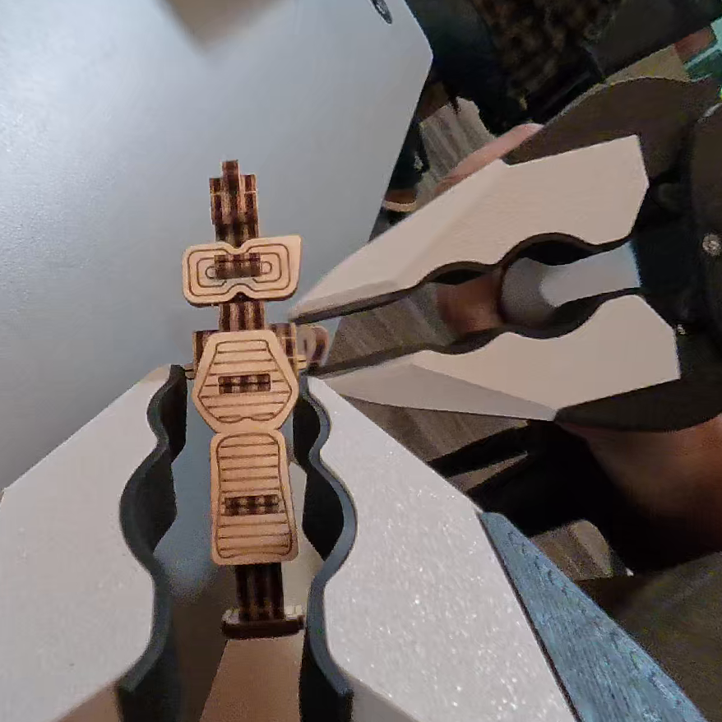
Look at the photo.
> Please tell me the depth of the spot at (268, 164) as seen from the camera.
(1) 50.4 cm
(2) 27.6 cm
(2) 27.6 cm
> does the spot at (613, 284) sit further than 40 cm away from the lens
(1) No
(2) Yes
(1) No
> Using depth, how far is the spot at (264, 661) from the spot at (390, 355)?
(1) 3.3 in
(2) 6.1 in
(1) 3.3 in
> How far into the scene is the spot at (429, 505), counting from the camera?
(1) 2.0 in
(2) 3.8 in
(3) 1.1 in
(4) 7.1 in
(2) 3.8 in
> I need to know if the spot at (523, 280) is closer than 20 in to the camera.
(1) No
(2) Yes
(2) Yes
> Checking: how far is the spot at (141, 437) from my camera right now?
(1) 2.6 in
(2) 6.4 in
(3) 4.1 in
(3) 4.1 in
